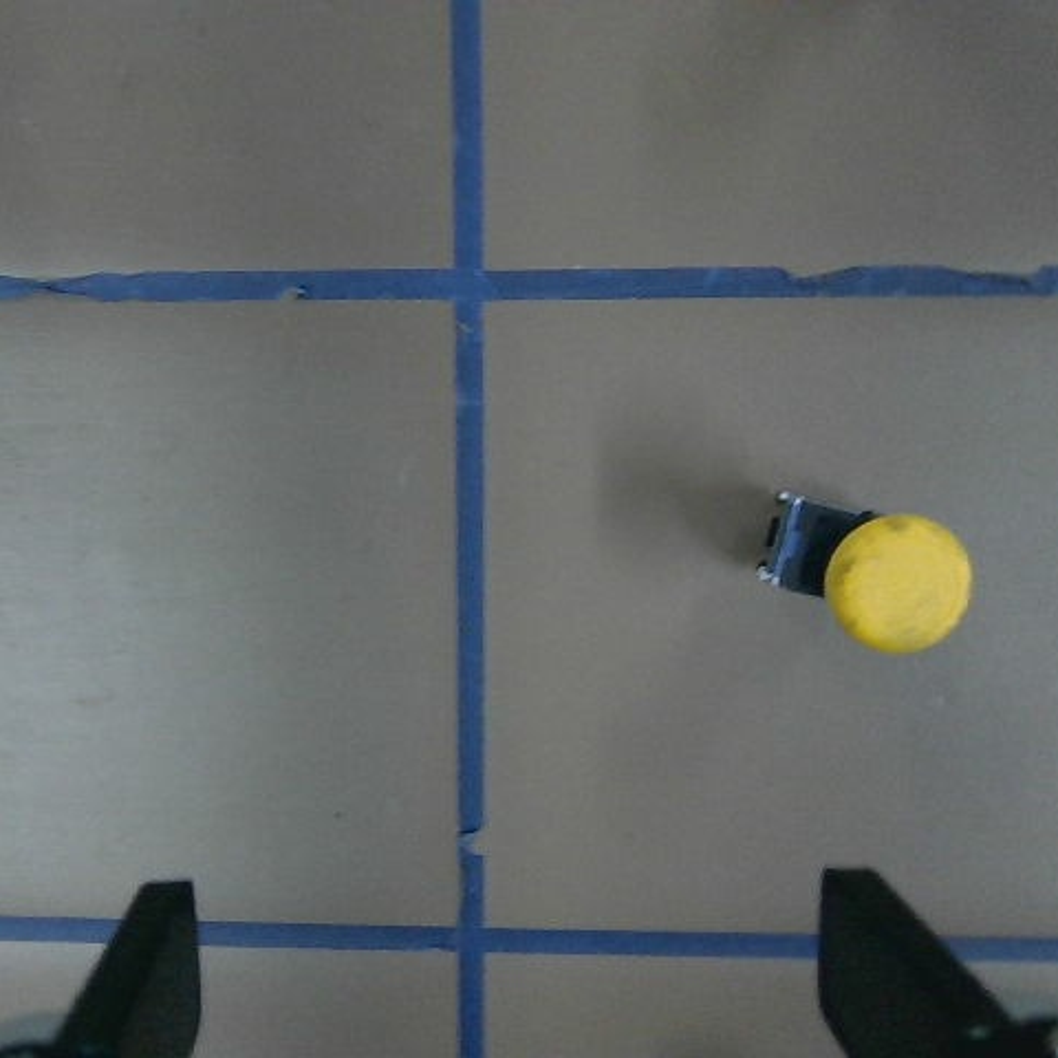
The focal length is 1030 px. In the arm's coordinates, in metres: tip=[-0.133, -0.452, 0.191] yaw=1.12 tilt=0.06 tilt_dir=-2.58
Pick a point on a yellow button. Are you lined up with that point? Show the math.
Yellow button: pixel (898, 578)
Spot straight below the gripper: (492, 644)
Gap right in the image: about 0.110 m
Gap up in the image: about 0.032 m
Image right, in the arm's axes = (cos(yaw), sin(yaw)) = (cos(1.12), sin(1.12)) = (0.436, 0.900)
Image up, in the arm's axes = (-sin(yaw), cos(yaw)) = (-0.900, 0.436)
Move = gap right * image right + gap up * image up = 0.110 * (0.436, 0.900) + 0.032 * (-0.900, 0.436) = (0.019, 0.113) m
Goal = tip + move = (-0.133, -0.452) + (0.019, 0.113) = (-0.114, -0.339) m
Length of the move = sqrt(0.019^2 + 0.113^2) = 0.115 m
Lined up (within 0.02 m)? 0.115 >= 0.02, so no
